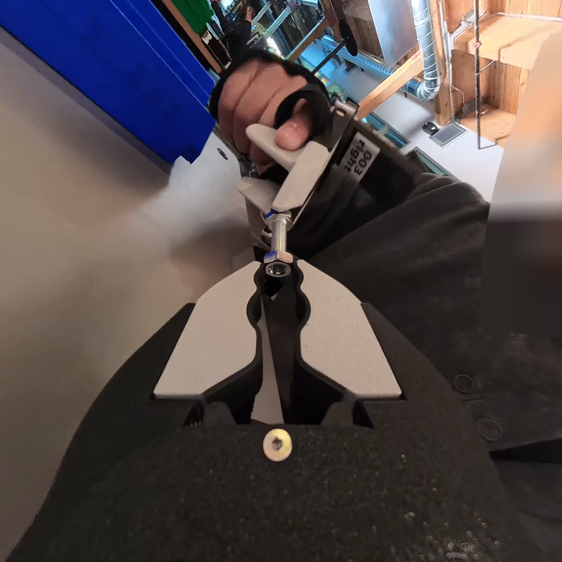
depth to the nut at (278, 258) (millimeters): 131
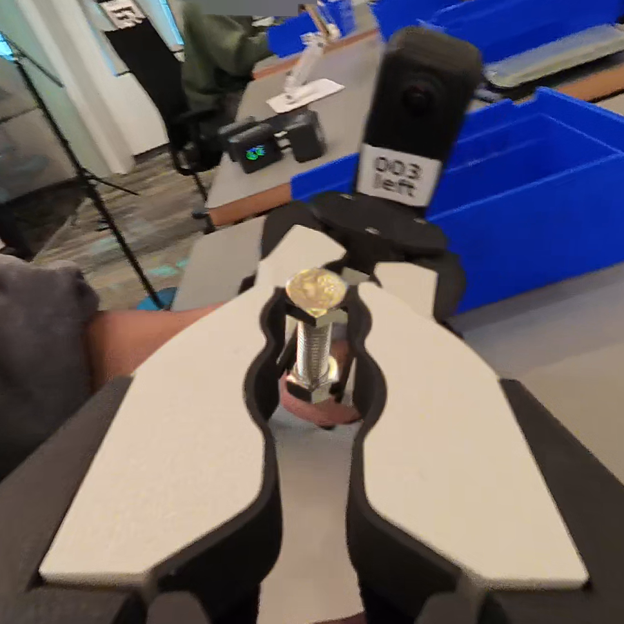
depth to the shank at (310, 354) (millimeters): 148
